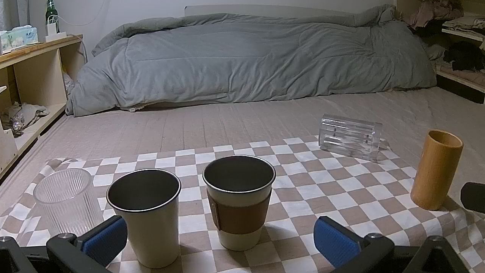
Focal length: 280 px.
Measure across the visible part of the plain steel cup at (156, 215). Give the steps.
Physical size: about 11.8 cm
Edges: (133, 171), (178, 256)
Apparent size = sqrt((178 - 133)^2 + (256 - 171)^2) = 96 px
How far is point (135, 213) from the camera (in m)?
0.266
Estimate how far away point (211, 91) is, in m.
1.111
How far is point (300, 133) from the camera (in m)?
0.850
